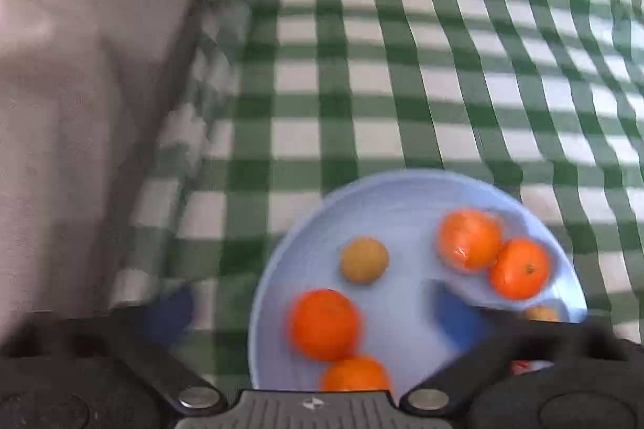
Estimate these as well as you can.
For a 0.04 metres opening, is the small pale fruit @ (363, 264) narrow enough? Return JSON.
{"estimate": true}

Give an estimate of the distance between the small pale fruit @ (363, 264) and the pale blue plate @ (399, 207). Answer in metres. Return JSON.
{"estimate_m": 0.044}

